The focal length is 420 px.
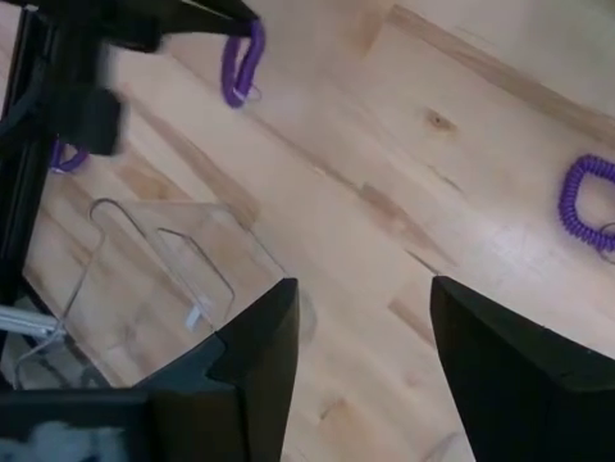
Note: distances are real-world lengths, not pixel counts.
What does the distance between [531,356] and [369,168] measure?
23.9cm

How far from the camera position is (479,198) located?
257 millimetres

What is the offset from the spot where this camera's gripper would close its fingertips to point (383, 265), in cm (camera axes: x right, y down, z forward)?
(3.8, 0.6, 19.0)

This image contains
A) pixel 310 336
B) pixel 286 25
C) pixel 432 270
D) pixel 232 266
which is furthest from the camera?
pixel 232 266

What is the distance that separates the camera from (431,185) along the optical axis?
27.2cm

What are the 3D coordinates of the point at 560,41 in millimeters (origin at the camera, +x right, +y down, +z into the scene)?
(141, -105, 221)

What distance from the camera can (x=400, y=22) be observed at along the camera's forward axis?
0.875 ft

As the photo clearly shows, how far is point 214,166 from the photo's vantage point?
370 millimetres

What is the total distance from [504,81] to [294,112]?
15.0cm

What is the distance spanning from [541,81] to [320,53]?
149 millimetres

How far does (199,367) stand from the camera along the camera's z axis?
6.3 cm

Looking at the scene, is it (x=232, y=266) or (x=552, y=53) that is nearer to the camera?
(x=552, y=53)

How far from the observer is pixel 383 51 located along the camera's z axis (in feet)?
0.905

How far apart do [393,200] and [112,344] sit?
15.07 inches

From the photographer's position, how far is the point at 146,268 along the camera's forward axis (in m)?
0.440

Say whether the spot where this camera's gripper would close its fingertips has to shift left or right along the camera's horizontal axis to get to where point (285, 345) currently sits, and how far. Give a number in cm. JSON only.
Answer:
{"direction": "left", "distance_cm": 2.2}

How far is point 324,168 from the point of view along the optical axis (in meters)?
0.313

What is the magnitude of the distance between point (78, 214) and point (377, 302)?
368 mm

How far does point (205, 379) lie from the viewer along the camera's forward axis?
2.33 inches

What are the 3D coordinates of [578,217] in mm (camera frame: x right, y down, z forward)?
(154, -8, 227)

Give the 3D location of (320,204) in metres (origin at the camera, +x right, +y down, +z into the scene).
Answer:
(0.011, -0.020, 0.319)

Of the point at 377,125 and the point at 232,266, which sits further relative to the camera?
the point at 232,266

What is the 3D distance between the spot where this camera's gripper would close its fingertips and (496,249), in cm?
18.0

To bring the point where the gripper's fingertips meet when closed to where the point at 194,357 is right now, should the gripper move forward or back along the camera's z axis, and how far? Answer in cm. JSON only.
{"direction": "back", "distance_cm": 4.2}

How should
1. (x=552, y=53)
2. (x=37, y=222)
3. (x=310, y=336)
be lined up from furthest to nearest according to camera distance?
(x=37, y=222)
(x=310, y=336)
(x=552, y=53)

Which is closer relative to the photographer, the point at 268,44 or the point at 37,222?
the point at 268,44

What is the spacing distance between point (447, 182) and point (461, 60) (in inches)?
2.97
